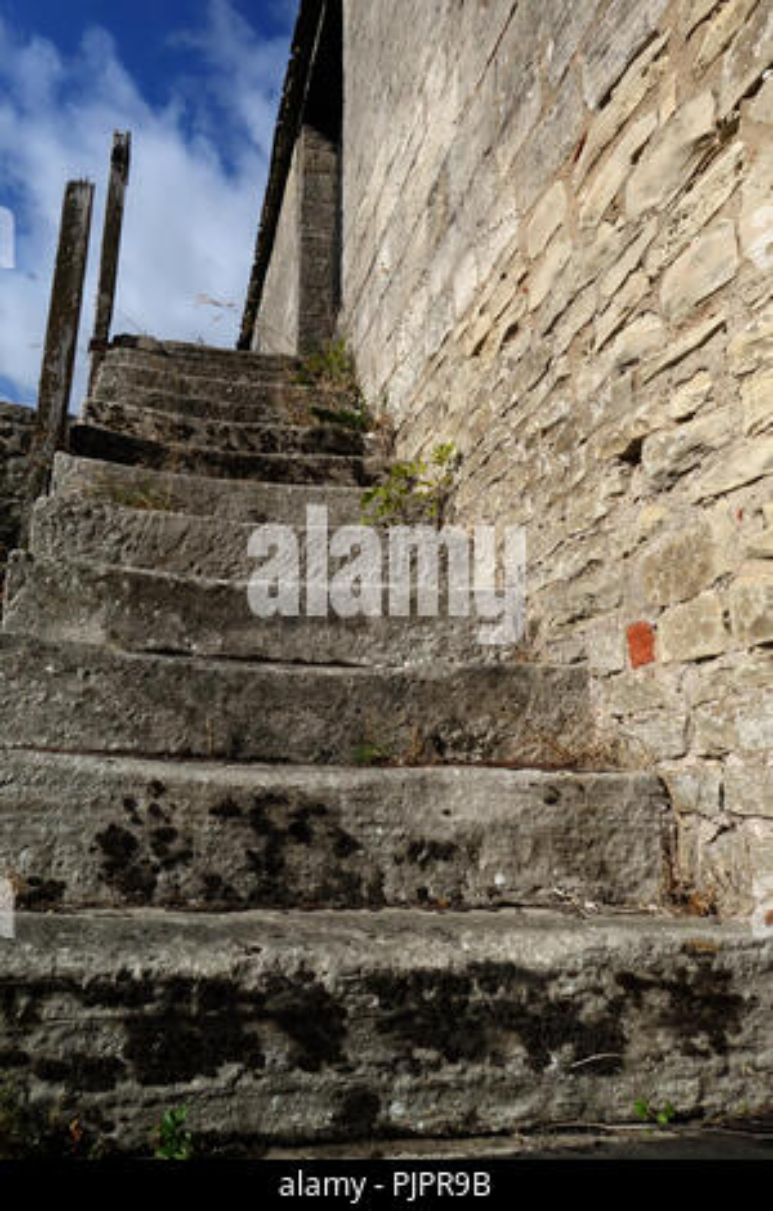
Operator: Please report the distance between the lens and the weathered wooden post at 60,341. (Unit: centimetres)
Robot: 315.7 centimetres
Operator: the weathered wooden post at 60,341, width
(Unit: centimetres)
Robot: 8.3 centimetres
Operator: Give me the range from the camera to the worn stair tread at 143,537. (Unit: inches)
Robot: 109.2 inches
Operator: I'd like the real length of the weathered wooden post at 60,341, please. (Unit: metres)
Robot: 1.062 metres
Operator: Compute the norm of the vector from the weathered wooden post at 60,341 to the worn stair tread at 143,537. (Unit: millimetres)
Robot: 771 millimetres
